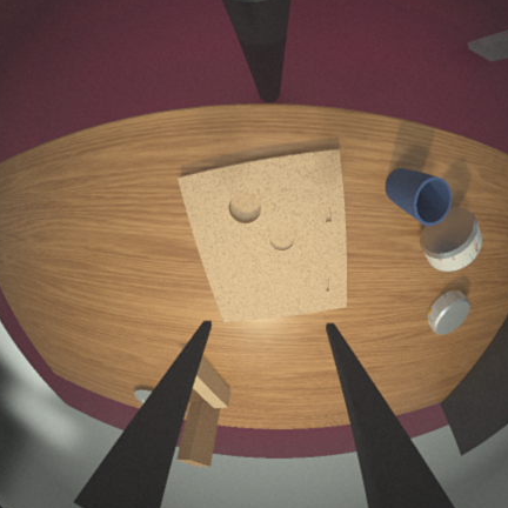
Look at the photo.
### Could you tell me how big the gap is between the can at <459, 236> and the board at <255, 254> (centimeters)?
10.2 centimeters

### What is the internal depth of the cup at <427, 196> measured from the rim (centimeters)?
6.9 centimeters

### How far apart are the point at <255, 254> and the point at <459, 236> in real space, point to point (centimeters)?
25.0 centimeters

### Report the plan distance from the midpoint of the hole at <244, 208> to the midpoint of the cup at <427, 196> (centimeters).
19.4 centimeters

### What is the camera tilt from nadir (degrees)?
28°

